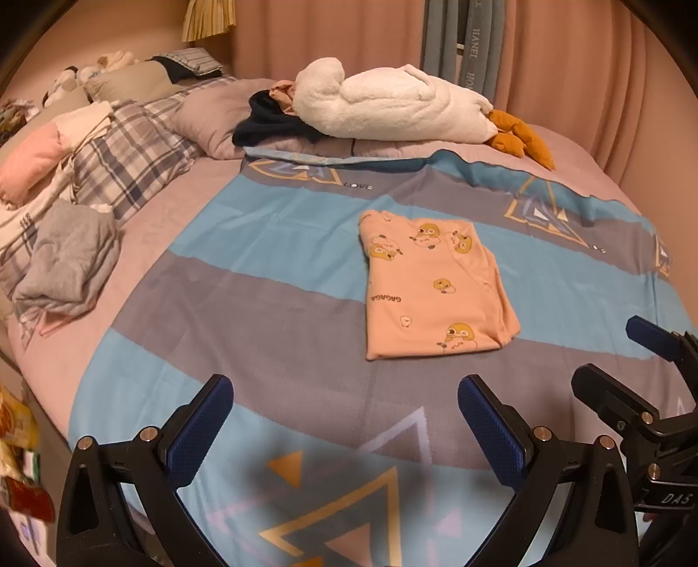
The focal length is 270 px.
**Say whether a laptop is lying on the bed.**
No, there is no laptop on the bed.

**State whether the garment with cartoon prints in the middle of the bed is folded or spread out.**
Folded

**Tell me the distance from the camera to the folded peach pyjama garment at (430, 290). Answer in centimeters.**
29.8 centimetres

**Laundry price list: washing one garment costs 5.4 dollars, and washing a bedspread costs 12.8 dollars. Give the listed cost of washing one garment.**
5.4 dollars

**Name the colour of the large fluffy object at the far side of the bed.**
White

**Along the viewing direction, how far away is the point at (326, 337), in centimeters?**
28.7 centimetres

